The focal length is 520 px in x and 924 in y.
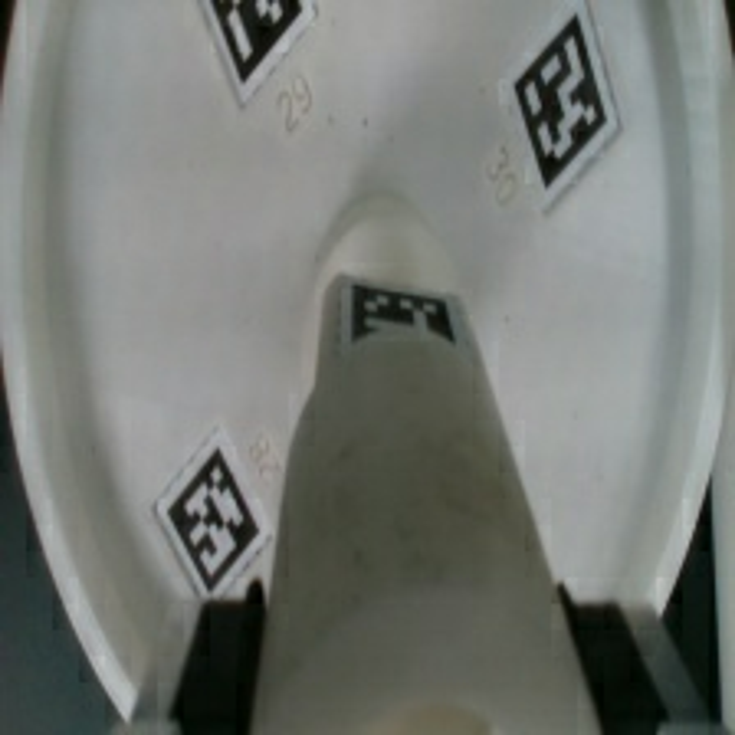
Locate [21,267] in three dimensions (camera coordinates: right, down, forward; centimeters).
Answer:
(-9.6, -1.5, 14.3)

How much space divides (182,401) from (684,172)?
14.8 centimetres

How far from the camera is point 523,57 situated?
5.69 inches

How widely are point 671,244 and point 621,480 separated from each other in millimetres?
43

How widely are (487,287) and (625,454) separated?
0.179ft

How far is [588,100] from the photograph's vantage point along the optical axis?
147 mm

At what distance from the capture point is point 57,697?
172mm

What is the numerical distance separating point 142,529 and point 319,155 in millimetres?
84

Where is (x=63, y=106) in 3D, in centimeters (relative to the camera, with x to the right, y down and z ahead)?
(-8.2, -3.8, 13.8)

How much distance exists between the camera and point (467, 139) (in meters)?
0.147

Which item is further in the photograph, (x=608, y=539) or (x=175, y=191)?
(x=608, y=539)

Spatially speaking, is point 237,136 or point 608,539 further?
point 608,539

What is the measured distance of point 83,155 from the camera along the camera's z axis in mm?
141

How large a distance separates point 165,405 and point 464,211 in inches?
3.68

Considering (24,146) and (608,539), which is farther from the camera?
(608,539)

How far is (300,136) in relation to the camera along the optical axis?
14.5 cm

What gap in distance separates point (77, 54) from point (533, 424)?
14.2 cm

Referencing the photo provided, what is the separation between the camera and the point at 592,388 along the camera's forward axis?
0.160 metres

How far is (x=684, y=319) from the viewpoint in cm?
15.3

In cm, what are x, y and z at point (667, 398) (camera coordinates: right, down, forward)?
(9.0, 0.6, 15.9)

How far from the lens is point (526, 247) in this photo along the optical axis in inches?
6.02
